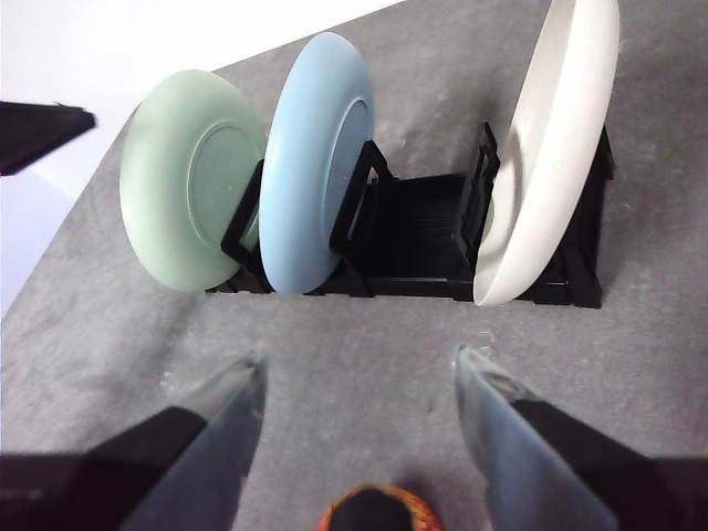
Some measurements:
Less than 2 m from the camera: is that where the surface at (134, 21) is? Yes
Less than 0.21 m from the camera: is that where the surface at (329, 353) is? No
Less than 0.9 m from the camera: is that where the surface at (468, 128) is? Yes
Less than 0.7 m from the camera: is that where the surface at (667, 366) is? Yes
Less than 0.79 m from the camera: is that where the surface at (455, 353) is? Yes
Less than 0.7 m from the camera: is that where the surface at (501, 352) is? Yes
